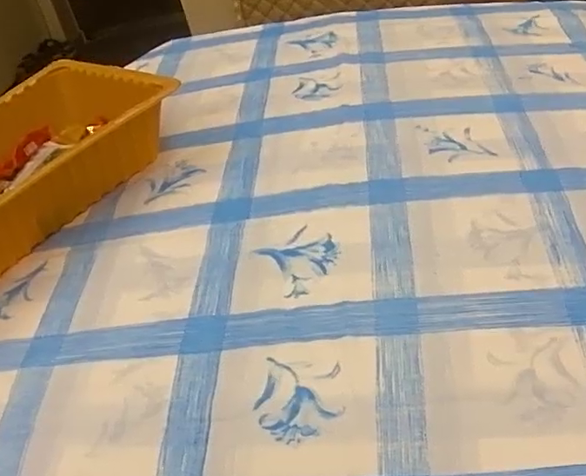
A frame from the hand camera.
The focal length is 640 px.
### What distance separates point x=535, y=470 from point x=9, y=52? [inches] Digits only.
122.0

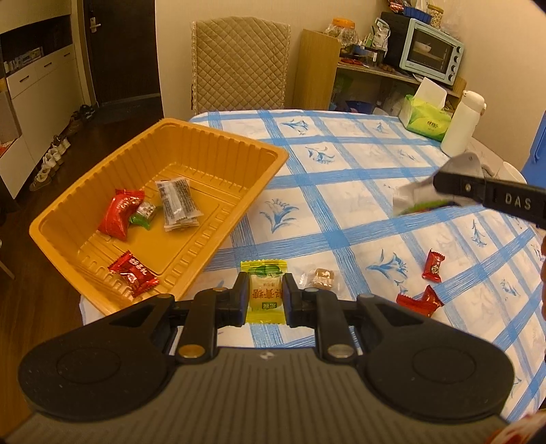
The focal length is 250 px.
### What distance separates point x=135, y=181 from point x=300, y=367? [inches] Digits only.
13.8

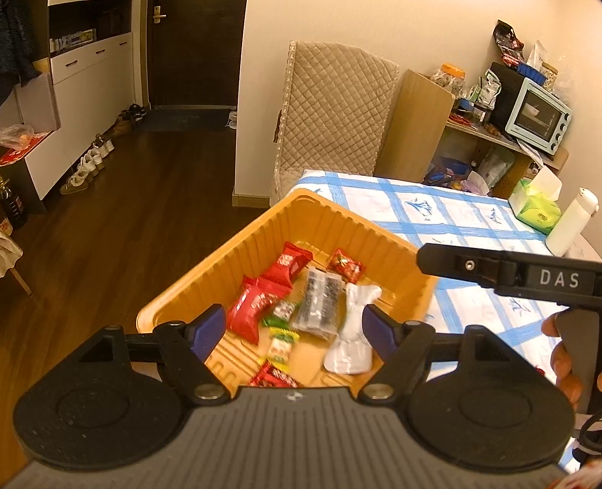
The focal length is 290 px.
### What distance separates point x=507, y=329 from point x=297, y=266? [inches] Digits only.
13.3

